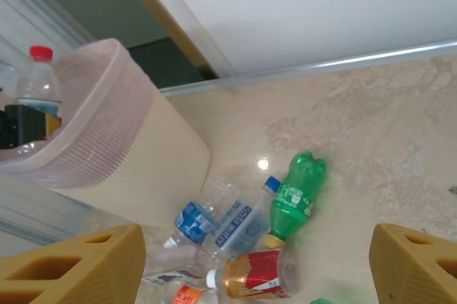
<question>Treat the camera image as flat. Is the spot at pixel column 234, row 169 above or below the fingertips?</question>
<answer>Above</answer>
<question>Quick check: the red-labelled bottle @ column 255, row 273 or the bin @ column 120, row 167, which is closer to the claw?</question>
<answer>The red-labelled bottle</answer>
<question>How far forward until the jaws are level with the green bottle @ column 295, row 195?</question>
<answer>309 mm</answer>
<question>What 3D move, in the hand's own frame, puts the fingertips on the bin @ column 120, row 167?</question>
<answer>Left by 211 mm, down by 204 mm, forward by 332 mm</answer>
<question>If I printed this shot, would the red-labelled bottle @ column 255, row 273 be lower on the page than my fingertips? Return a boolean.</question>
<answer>True</answer>
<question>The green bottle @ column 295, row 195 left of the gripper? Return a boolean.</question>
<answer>False</answer>
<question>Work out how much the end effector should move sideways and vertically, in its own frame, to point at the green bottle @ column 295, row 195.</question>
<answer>Right by 57 mm, down by 236 mm</answer>
